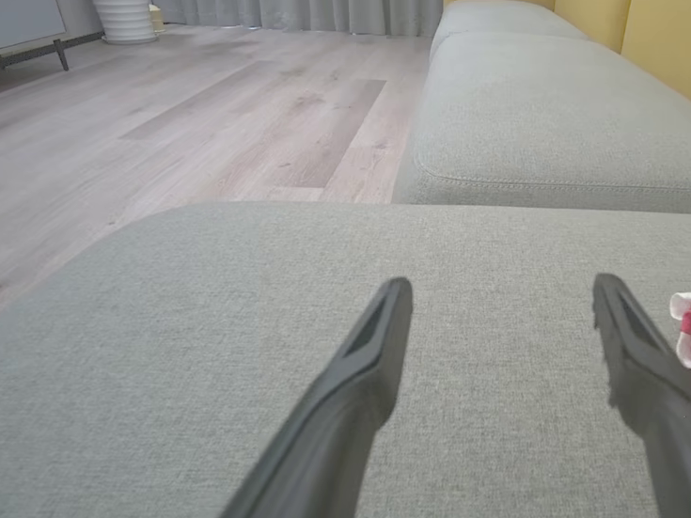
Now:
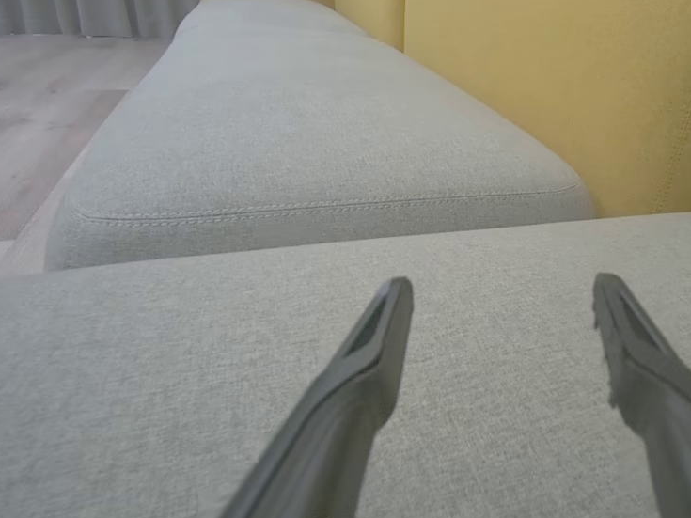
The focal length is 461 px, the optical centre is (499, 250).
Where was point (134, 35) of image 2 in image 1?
[387, 33]
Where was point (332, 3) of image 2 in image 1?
[553, 6]
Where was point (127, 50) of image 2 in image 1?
[383, 46]
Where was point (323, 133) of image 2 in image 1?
[579, 129]
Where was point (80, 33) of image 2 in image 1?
[348, 30]
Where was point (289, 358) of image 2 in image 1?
[605, 266]
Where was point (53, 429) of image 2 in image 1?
[499, 275]
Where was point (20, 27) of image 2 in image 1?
[307, 25]
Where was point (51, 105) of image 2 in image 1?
[335, 90]
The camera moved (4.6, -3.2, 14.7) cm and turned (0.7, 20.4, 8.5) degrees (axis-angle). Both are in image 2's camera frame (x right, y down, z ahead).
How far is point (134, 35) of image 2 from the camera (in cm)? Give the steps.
Same point in image 1: (387, 33)
Lens distortion: too large to triangulate
Depth by eye ≈ 273.4 cm
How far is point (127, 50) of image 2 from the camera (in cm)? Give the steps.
Same point in image 1: (383, 46)
Lens distortion: too large to triangulate
Depth by eye ≈ 240.4 cm
